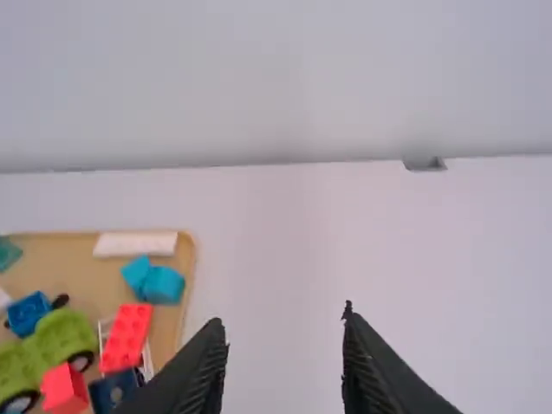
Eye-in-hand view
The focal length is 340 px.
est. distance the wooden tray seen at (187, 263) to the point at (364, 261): 0.212 metres
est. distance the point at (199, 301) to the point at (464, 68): 0.475 metres
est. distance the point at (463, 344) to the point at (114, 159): 0.553 metres
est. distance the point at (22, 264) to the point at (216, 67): 0.347 metres
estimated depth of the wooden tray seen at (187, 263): 0.403 metres
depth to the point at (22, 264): 0.408 metres
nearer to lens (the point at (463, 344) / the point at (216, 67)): The point at (463, 344)
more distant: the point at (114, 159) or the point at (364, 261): The point at (114, 159)
